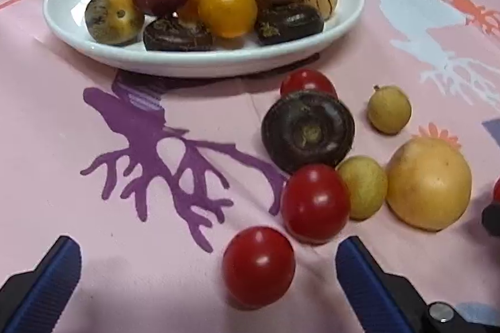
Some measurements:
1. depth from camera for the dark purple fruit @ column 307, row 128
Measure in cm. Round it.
15cm
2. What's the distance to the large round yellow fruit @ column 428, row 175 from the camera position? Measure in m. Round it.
0.13m
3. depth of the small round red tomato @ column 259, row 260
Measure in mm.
117mm
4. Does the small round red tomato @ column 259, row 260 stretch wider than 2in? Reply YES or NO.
NO
